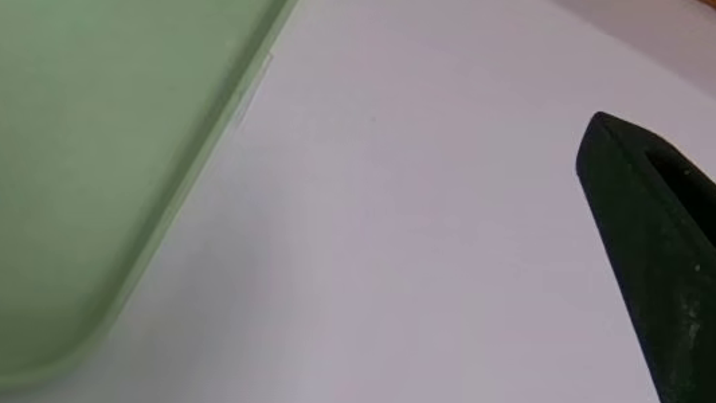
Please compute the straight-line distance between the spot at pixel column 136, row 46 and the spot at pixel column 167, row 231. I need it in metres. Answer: 0.059
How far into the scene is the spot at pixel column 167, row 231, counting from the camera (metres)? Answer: 0.240
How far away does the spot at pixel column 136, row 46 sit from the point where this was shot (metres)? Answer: 0.256
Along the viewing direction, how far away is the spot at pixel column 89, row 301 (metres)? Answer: 0.222
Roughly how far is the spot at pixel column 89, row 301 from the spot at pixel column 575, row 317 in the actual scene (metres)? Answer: 0.149
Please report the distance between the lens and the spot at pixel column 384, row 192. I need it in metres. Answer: 0.275
